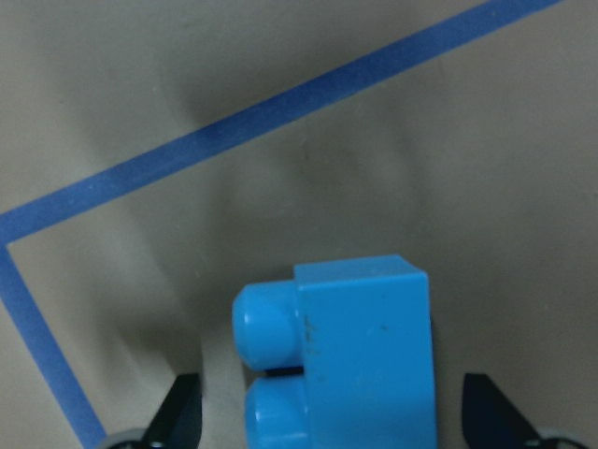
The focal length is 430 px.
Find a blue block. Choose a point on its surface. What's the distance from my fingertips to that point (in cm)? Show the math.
Where the fingertips would meet: at (335, 381), depth ≈ 16.0 cm
Blue block: at (349, 322), depth ≈ 12.3 cm
Ahead = object depth − fingertip depth = 12.3 − 16.0 = -3.7 cm
Right of the fingertips ≈ 0.1 cm
Down from the fingertips ≈ -3.0 cm
Straight-line distance = √(ahead² + right² + down²) = √((-3.7)² + 0.1² + (-3.0)²) = 4.8 cm
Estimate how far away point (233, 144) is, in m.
0.146
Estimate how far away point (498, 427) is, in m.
0.119
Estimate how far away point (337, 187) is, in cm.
15.0
